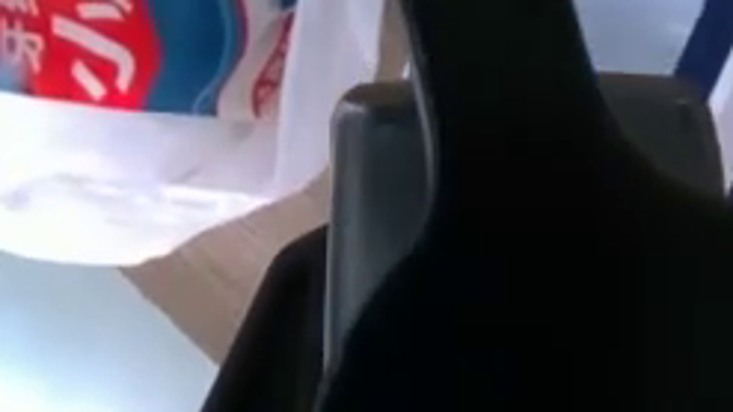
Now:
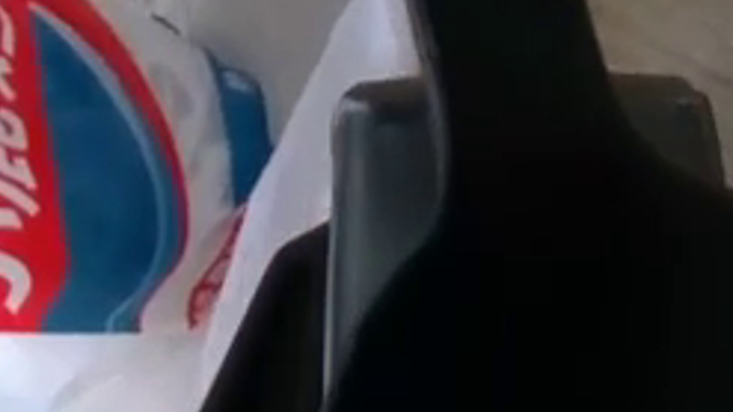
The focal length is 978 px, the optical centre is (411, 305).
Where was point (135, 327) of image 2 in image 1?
[214, 111]
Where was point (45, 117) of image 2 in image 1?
out of view
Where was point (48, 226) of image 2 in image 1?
[141, 21]
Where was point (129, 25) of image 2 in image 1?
out of view
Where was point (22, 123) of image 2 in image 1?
out of view
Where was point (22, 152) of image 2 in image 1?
out of view
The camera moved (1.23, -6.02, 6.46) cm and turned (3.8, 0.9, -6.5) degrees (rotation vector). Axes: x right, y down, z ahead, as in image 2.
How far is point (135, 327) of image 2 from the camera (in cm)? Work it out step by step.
In image 1: (214, 111)
Lens distortion: small
Without the rotation = (214, 111) rotated by (-3.8, -0.9, 6.5) degrees = (220, 155)
Parallax in y = 155 − 327 = -172 px
Pixels from centre = 155 − 305 = -150 px
Depth = (focal length × move down − pixels from centre × move ahead) / parallax = (978 × (-6.02) − (-150) × 6.46) / (-172) = (-5887.56 − (-969)) / (-172) = -4918.56 / (-172) = 28.6 cm
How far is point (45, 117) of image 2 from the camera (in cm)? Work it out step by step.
In image 1: out of view, so can't triangulate
Depth ≈ 27.1 cm
